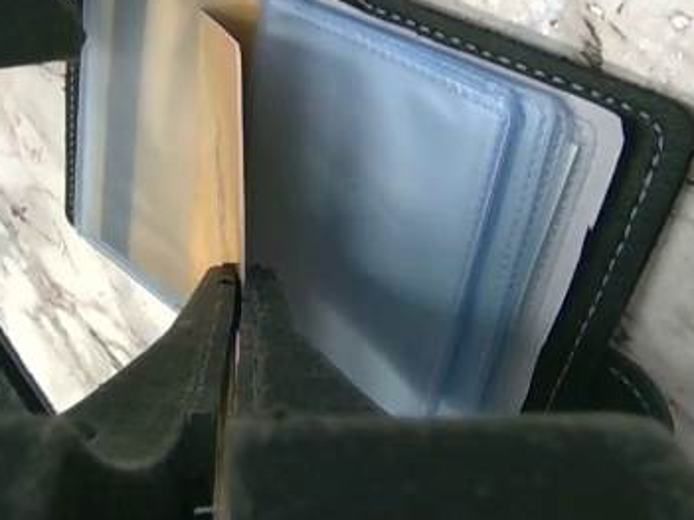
is pixel [64, 301] nearer to camera compared to pixel [198, 424]
Answer yes or no.

no

Who's closer to the camera, pixel [313, 273] or pixel [691, 50]? Answer in a sentence.

Looking at pixel [313, 273] and pixel [691, 50], what sits nearer the lens is pixel [691, 50].

What's the z-distance of pixel [352, 398] from the camera? I need it in meters. Answer in a sentence.

The estimated depth of pixel [352, 398] from the camera is 0.086 m.

Estimate how far from the lens pixel [281, 113] is. I need it in meters. Answer in a sentence.

The distance from the camera to pixel [281, 113] is 0.147 m.

